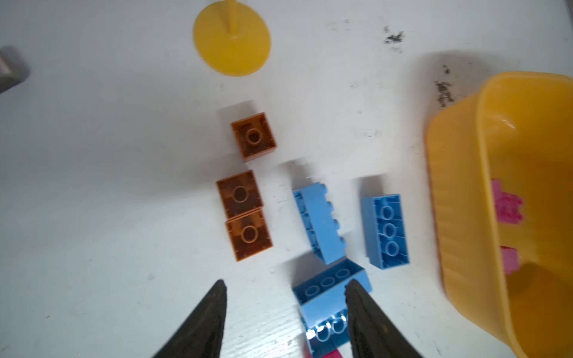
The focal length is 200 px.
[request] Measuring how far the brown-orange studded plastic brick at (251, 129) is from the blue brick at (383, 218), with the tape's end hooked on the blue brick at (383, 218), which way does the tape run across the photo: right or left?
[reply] left
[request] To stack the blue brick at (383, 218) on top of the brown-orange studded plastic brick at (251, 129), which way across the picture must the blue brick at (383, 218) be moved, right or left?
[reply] left
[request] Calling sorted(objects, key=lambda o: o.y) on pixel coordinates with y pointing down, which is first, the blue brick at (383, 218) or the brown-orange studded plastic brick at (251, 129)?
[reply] the brown-orange studded plastic brick
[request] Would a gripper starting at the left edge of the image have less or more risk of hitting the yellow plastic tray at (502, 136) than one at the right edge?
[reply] less
